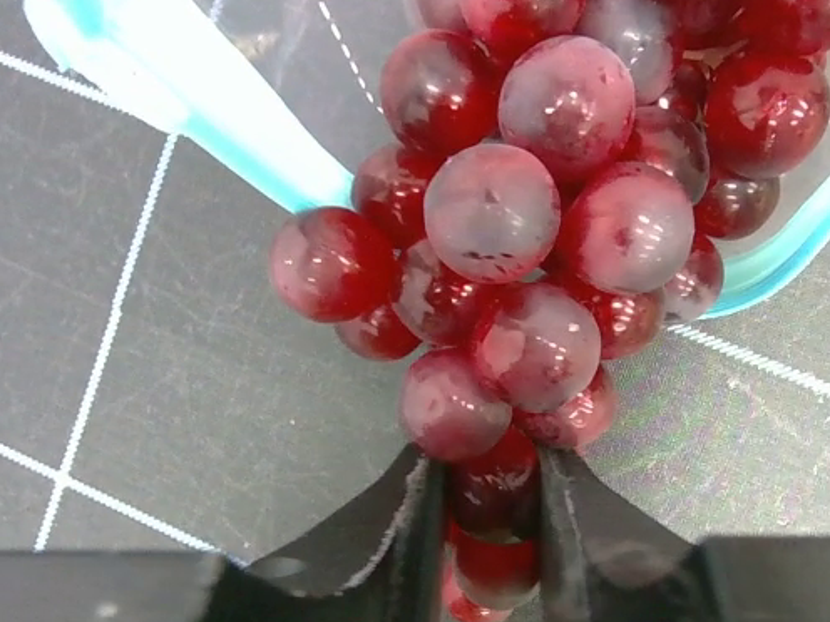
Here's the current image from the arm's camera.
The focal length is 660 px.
- How much is the width of the red fruit @ (332, 261)? (in inches) Return JSON.
- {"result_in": 0.8}
